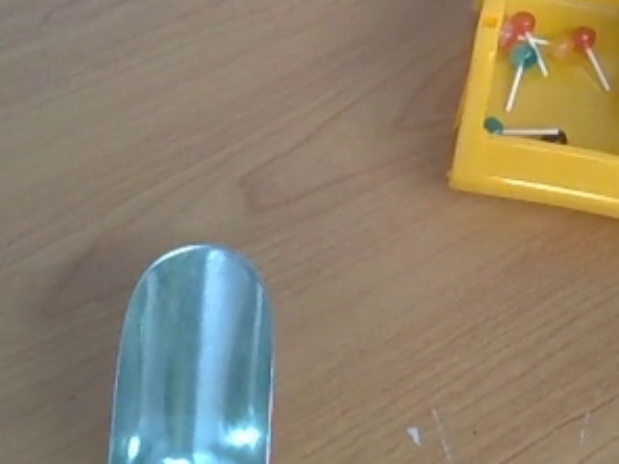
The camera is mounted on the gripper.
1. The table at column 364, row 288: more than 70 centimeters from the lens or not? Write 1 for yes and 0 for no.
0
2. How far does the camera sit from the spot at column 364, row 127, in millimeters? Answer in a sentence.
In camera coordinates, the spot at column 364, row 127 has a depth of 433 millimeters.
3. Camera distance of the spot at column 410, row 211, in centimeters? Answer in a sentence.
The depth of the spot at column 410, row 211 is 40.7 centimeters.
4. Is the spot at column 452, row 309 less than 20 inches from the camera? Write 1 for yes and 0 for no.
1
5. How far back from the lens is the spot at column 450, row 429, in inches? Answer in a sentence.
The camera is separated from the spot at column 450, row 429 by 13.8 inches.
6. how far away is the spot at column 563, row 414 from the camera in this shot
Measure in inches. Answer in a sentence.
In camera coordinates, the spot at column 563, row 414 has a depth of 14.0 inches.
